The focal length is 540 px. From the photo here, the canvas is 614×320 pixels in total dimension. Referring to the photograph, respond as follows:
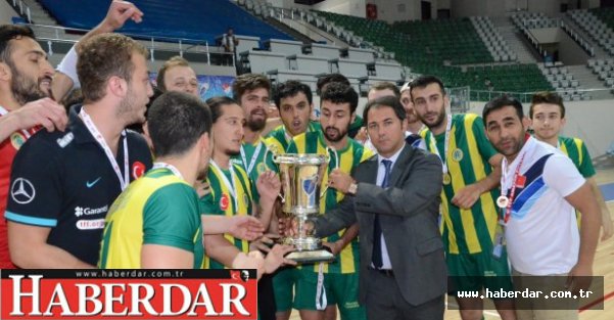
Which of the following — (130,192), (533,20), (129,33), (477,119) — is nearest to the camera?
(130,192)

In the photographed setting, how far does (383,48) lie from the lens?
23734 millimetres

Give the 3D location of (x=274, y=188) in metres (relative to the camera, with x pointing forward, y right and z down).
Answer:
(3.04, -0.18, 0.16)

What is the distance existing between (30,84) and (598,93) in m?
21.4

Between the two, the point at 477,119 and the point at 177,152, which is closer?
the point at 177,152

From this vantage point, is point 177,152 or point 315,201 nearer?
point 177,152

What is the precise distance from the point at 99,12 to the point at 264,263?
1611 cm

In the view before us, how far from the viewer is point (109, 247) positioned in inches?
75.0

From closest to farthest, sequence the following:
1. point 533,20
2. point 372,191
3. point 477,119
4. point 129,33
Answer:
1. point 372,191
2. point 477,119
3. point 129,33
4. point 533,20

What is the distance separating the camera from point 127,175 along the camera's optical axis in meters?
2.35

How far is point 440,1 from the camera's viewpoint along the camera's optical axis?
110 ft

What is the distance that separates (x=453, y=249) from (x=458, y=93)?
11.9 metres

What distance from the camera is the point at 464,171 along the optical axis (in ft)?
13.0

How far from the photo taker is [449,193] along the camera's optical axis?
406 cm

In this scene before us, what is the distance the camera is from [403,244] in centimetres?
305

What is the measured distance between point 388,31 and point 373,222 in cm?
2524

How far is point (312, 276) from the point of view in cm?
387

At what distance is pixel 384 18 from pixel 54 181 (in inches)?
1222

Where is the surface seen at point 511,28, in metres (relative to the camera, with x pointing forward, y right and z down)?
(29.83, 11.20, -7.22)

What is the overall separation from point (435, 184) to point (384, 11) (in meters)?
30.1

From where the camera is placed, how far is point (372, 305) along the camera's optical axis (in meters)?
3.22

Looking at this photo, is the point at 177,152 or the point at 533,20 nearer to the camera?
the point at 177,152

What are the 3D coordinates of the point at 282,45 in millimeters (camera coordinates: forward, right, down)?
(17688, -797, -3718)
